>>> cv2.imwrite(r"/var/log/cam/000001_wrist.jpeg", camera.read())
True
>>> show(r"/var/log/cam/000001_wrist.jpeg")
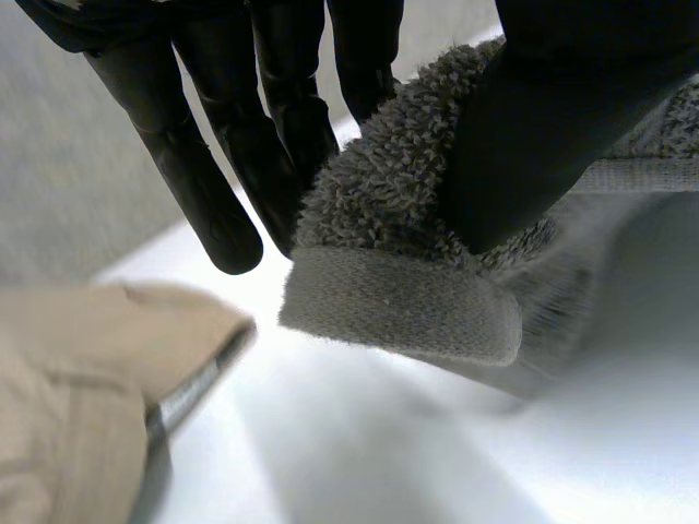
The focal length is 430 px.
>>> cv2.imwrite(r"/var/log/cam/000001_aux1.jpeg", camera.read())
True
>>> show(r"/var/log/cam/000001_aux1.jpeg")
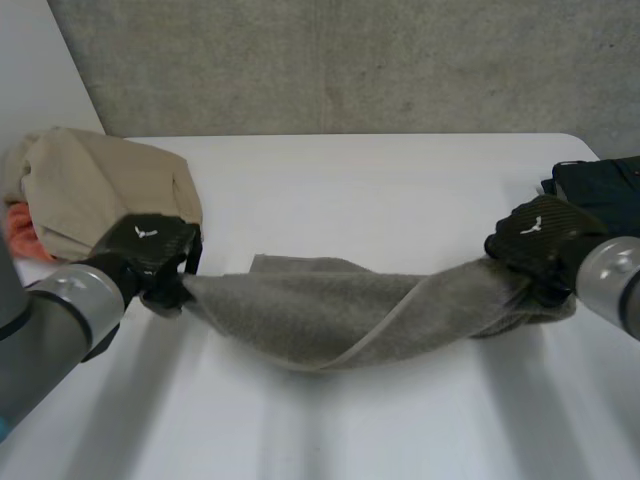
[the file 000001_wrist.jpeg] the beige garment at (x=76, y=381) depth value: 24.9 centimetres
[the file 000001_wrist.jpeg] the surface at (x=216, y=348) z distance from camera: 34.3 centimetres
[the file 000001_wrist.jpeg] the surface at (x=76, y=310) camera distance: 36.1 centimetres
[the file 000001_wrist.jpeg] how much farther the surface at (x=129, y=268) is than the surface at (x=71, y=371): 37.8 centimetres
